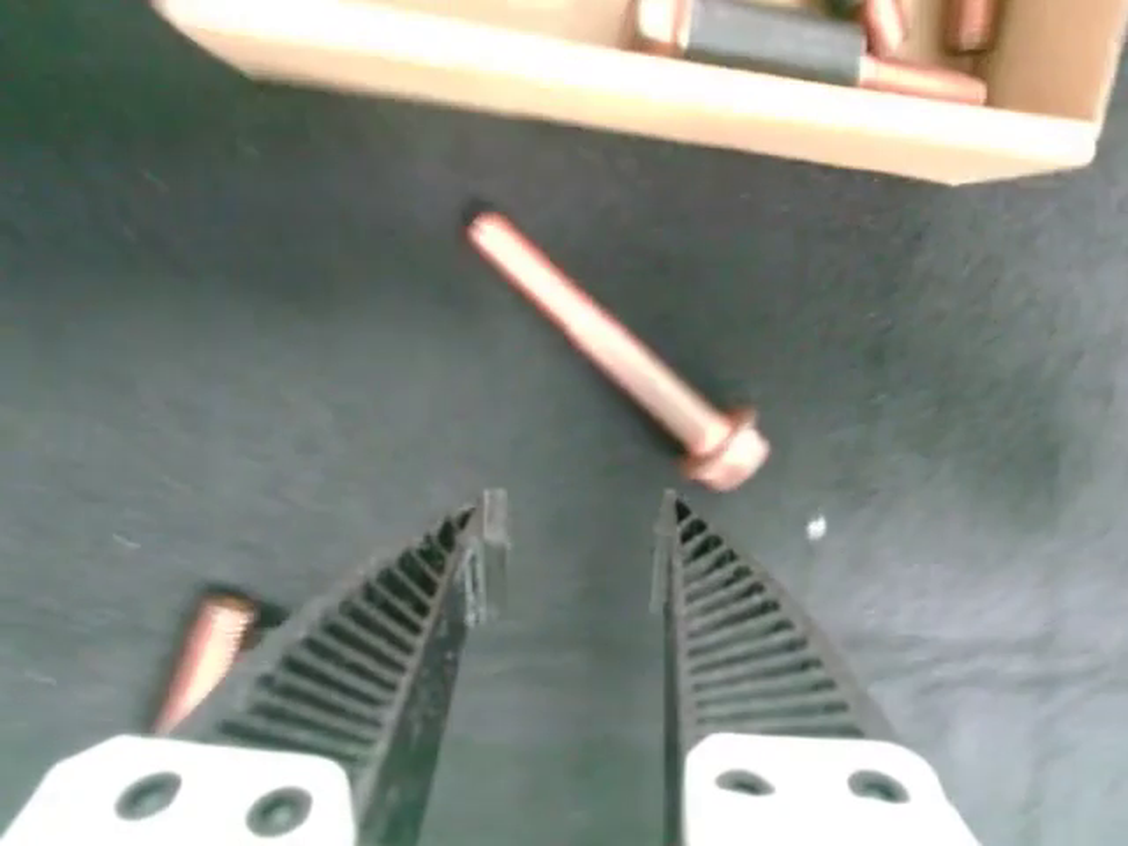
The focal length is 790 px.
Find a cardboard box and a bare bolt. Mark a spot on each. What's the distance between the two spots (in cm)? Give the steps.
Cardboard box: at (531, 80), depth: about 12.4 cm
Bare bolt: at (608, 353), depth: about 16.4 cm
Gap across the image: about 4.1 cm
Depth gap = 16.4 - 12.4 = 4.0 cm
Straight-line distance = sqrt(gap across the image^2 + depth gap^2) = sqrt(4.1^2 + 4.0^2) = 5.7 cm
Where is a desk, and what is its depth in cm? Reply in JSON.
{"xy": [267, 353], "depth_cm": 16.4}
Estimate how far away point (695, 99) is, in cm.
12.5
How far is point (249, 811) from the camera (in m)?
0.07
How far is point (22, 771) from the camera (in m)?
0.17
